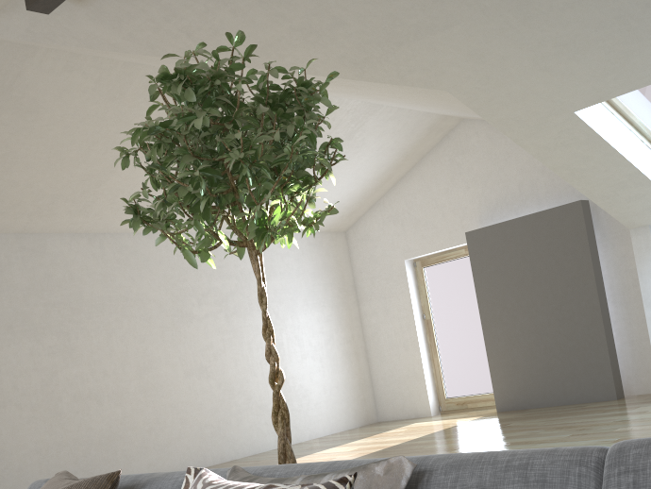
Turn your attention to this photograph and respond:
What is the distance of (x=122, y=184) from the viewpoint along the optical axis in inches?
346

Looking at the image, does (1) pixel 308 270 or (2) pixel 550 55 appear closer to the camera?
(2) pixel 550 55

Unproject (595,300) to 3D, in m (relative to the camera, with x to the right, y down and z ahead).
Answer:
(2.98, 0.61, 9.03)

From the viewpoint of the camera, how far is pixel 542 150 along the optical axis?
22.6 feet

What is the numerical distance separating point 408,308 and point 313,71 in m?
5.62

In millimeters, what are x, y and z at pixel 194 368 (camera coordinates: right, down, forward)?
(-1524, 1454, 9839)

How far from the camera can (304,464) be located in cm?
207

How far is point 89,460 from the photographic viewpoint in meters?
8.69

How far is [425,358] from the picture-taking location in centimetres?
1124

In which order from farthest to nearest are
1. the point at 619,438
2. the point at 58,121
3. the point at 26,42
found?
the point at 58,121, the point at 26,42, the point at 619,438

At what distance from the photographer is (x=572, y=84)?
19.8ft

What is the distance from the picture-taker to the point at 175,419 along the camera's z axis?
31.2 ft

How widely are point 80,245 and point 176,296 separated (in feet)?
4.14

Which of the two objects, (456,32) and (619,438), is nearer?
(456,32)

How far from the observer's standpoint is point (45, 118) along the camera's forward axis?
7474mm

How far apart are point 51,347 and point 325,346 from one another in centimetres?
385

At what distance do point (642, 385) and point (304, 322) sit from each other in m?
4.44

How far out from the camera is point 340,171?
10.5m

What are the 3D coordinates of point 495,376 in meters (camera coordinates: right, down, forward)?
(2.07, 1.59, 9.97)

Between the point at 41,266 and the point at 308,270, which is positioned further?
the point at 308,270

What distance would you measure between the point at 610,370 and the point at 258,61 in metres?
5.20

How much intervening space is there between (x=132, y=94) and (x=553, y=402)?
18.4 ft

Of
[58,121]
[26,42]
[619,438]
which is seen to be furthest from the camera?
[58,121]
